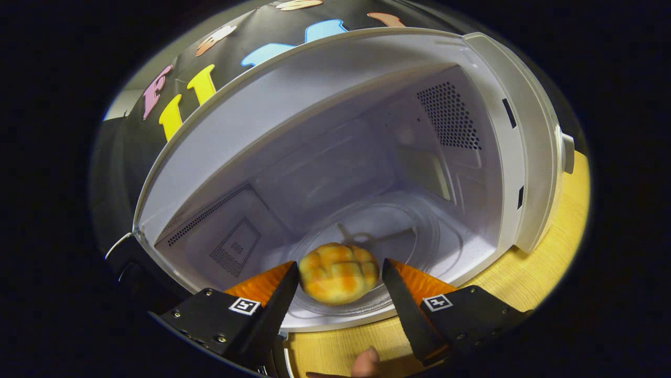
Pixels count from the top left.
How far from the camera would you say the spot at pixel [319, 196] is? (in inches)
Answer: about 12.8 in
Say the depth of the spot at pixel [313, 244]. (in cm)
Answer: about 26.5 cm
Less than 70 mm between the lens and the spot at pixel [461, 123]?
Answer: no
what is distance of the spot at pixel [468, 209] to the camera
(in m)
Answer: about 0.142 m
